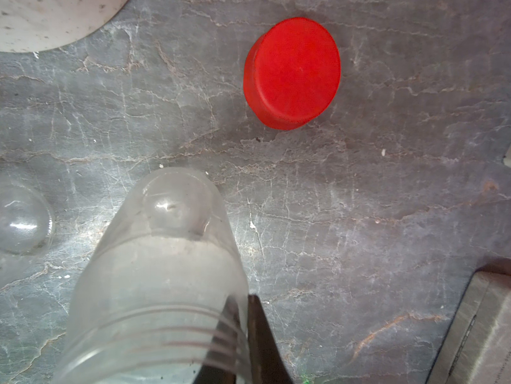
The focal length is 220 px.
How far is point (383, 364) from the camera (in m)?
0.259
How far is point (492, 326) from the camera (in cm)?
22.1
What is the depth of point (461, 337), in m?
0.243
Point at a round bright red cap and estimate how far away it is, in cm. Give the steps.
Location: (293, 64)
Endpoints: (263, 35), (321, 112)
Size in the image = √((321 − 263)² + (112 − 35)²) = 96 px
Actual size ≈ 6.3 cm
Depth = focal length × actual size / size in the image = 220 × 6.3 / 96 = 14.4 cm
